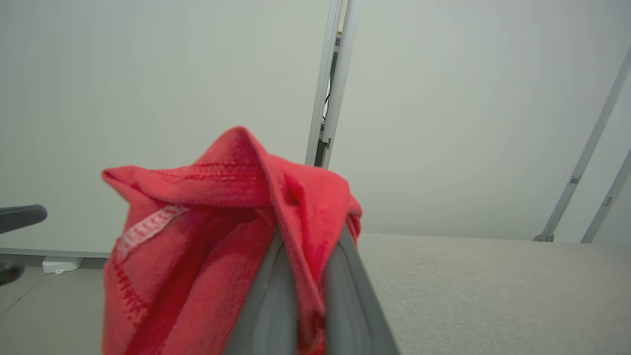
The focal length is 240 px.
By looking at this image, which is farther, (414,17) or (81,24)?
(414,17)

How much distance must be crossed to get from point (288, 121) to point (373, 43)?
0.310 meters

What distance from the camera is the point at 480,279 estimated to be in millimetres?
403

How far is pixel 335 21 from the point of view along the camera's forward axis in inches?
23.94

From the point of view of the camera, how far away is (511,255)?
0.497 m

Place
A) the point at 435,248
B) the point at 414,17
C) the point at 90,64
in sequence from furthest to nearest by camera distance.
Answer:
the point at 414,17 → the point at 90,64 → the point at 435,248

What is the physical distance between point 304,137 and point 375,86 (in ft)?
0.826

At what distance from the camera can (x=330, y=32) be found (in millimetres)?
616

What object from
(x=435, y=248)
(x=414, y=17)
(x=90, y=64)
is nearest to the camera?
(x=435, y=248)

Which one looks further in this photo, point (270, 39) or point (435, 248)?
point (270, 39)

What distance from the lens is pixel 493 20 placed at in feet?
2.188

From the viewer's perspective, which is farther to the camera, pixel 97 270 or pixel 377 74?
pixel 97 270

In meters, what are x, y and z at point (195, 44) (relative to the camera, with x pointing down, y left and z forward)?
(-0.319, 0.283, 0.570)

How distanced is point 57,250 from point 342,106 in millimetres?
946

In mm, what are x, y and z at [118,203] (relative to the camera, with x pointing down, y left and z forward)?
(76, 551, 670)

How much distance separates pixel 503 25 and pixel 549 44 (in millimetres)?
207

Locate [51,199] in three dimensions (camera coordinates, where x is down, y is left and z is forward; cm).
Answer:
(6.1, 71.9, 63.0)

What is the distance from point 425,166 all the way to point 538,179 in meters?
0.543

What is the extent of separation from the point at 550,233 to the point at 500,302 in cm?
99.1

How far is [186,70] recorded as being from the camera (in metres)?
0.587

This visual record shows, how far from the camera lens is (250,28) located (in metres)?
0.580

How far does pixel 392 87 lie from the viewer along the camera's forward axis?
69.4cm

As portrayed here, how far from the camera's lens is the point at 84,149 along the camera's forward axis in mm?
604
